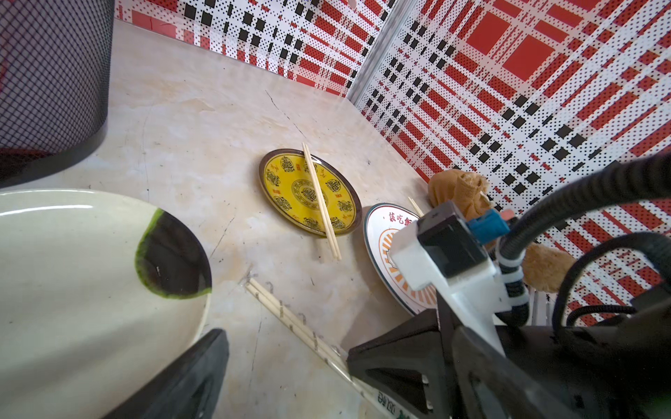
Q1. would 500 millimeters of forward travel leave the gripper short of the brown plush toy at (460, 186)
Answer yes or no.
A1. No.

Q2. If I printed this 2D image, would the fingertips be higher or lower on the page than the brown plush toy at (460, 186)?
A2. Lower.

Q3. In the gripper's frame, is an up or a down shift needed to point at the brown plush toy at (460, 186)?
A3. Down.

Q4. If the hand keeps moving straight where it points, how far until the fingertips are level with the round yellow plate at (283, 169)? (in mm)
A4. Approx. 255 millimeters.

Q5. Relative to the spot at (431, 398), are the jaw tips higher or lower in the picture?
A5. Higher.

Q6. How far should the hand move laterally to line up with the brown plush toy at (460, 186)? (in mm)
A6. 230 millimeters to the right.

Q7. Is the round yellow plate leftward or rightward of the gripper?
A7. Left.

